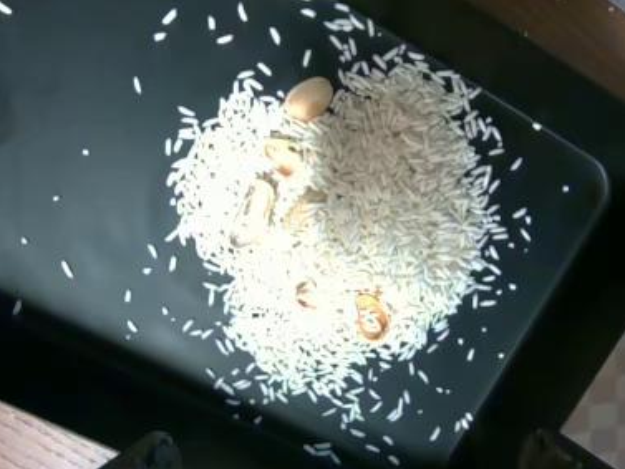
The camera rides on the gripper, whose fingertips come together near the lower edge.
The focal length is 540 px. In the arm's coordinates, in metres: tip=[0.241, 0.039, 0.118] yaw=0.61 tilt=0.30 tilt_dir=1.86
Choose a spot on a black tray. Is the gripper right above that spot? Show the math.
Black tray: at (116, 386)
Spot straight below the gripper: (314, 299)
Error right in the image ~ -0.079 m
Error up in the image ~ -0.035 m
Image right, in the arm's axes = (cos(yaw), sin(yaw)) = (cos(0.61), sin(0.61)) = (0.820, 0.573)
Image up, in the arm's axes = (-sin(yaw), cos(yaw)) = (-0.573, 0.820)
Move = error right * image right + error up * image up = -0.079 * (0.820, 0.573) + (-0.035) * (-0.573, 0.820) = (-0.045, -0.074) m
New position = tip + move = (0.241, 0.039) + (-0.045, -0.074) = (0.196, -0.035) m
Length of the move = sqrt((-0.045)**2 + (-0.074)**2) = 0.087 m
Lined up (within 0.02 m)? 0.087 >= 0.02, so no
